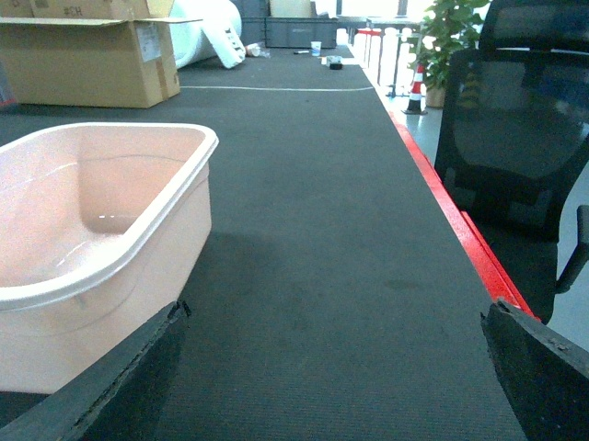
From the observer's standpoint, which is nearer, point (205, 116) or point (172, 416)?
point (172, 416)

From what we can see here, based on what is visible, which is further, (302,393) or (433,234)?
(433,234)

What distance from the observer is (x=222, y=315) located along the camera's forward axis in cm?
39.5

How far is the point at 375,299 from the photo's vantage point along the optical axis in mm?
417

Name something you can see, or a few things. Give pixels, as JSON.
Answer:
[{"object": "black mesh chair", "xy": [524, 155]}]

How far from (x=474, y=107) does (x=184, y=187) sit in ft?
3.833

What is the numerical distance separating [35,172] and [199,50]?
162.7 cm

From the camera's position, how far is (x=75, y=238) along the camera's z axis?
0.505 m

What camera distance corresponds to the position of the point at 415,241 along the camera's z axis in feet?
1.716

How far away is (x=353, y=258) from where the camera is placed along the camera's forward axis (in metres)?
0.486

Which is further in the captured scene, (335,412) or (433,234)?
(433,234)

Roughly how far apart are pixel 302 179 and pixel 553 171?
34.25 inches

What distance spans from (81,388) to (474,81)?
1385mm

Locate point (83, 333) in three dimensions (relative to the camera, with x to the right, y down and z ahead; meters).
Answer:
(-0.150, 0.073, 0.257)

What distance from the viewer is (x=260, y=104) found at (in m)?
1.216

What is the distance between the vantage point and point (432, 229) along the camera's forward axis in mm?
552

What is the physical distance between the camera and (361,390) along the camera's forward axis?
32.1 cm

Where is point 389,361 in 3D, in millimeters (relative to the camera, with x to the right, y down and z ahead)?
(85, 125, 346)
